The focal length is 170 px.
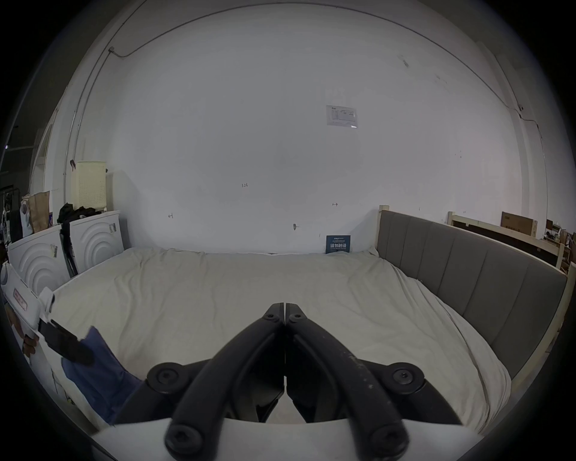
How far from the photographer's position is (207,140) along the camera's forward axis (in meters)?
1.031

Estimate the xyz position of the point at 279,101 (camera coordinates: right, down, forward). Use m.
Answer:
(-0.064, -0.906, 0.967)

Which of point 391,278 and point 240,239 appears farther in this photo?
point 240,239

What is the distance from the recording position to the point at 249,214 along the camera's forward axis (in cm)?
114.0

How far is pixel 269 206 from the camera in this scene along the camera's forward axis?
112.8 centimetres

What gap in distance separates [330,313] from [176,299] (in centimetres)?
58.3

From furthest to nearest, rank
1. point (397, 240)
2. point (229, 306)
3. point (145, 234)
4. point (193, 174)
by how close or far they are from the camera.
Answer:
point (145, 234) > point (193, 174) > point (397, 240) > point (229, 306)

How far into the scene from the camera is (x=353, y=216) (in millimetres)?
1134

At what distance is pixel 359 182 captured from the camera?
3.559ft

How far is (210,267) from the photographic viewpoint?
87.2 centimetres

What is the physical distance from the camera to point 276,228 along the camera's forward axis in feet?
3.797

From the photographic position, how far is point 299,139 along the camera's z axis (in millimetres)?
1032

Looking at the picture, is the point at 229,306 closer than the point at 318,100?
Yes

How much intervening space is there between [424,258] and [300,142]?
98.1 cm

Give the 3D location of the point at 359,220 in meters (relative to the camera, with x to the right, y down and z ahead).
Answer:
(0.503, -0.077, 1.139)

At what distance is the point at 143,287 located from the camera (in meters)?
0.574

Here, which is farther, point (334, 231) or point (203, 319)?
point (334, 231)

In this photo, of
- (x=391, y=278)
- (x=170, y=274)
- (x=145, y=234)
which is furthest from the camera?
(x=145, y=234)

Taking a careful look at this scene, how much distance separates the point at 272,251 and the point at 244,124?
3.014 feet

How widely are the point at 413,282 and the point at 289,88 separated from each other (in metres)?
1.394

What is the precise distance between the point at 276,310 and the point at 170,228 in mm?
1432

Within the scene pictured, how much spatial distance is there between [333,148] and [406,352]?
3.767 feet

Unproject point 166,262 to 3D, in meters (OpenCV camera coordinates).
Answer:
(-0.756, 0.195, 0.875)
